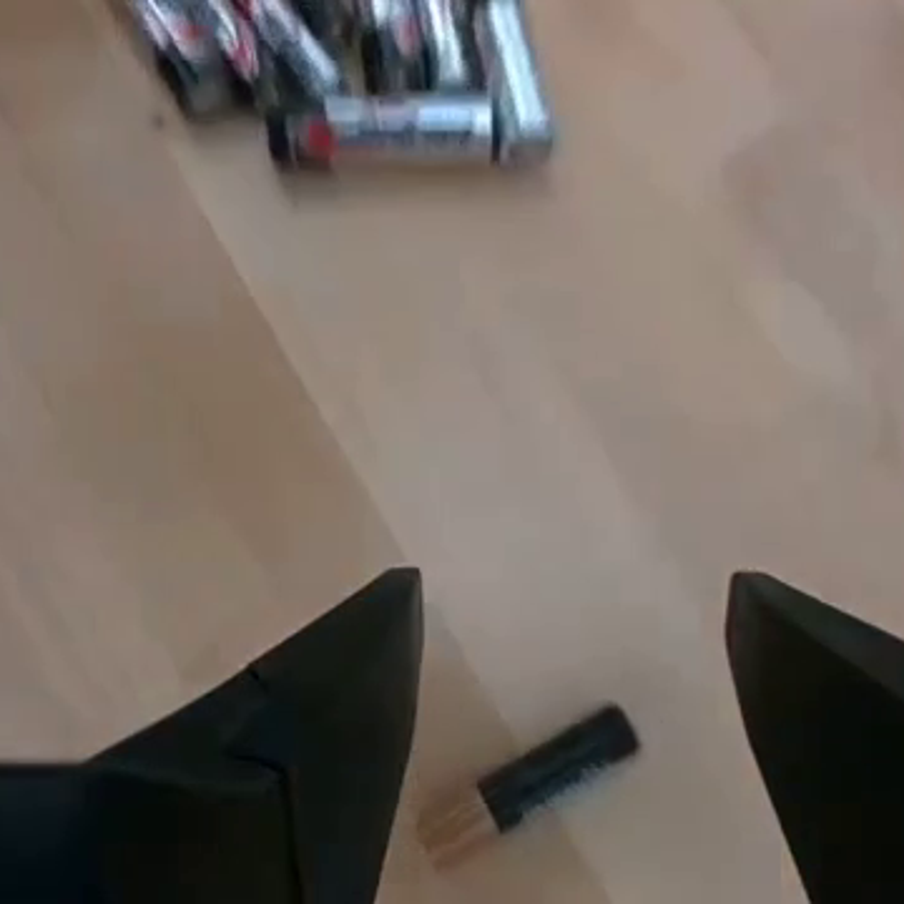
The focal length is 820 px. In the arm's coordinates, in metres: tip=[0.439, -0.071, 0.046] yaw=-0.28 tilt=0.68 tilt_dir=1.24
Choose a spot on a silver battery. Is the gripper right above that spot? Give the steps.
Silver battery: pixel (526, 114)
Going straight down, the gripper lands at: (551, 631)
Error right in the picture ≈ -0.005 m
Error up in the picture ≈ 0.107 m
Picture right, in the arm's axes = (cos(yaw), sin(yaw)) = (cos(-0.28), sin(-0.28)) = (0.961, -0.276)
Picture up, in the arm's axes = (-sin(yaw), cos(yaw)) = (0.276, 0.961)
Move = error right × picture right + error up × picture up = -0.005 × (0.961, -0.276) + 0.107 × (0.276, 0.961) = (0.025, 0.104) m
Goal = tip + move = (0.439, -0.071) + (0.025, 0.104) = (0.464, 0.033) m
Distance to move = √(0.025² + 0.104²) = 0.107 m
Lined up (within 0.02 m)? 0.107 ≥ 0.02, so no
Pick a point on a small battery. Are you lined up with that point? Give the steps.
Small battery: pixel (418, 126)
Going straight down, the gripper lands at: (551, 631)
Error right in the picture ≈ -0.027 m
Error up in the picture ≈ 0.105 m
Picture right, in the arm's axes = (cos(yaw), sin(yaw)) = (cos(-0.28), sin(-0.28)) = (0.961, -0.276)
Picture up, in the arm's axes = (-sin(yaw), cos(yaw)) = (0.276, 0.961)
Move = error right × picture right + error up × picture up = -0.027 × (0.961, -0.276) + 0.105 × (0.276, 0.961) = (0.003, 0.108) m
Goal = tip + move = (0.439, -0.071) + (0.003, 0.108) = (0.442, 0.037) m
Distance to move = √(0.003² + 0.108²) = 0.108 m
Lined up (within 0.02 m)? 0.108 ≥ 0.02, so no
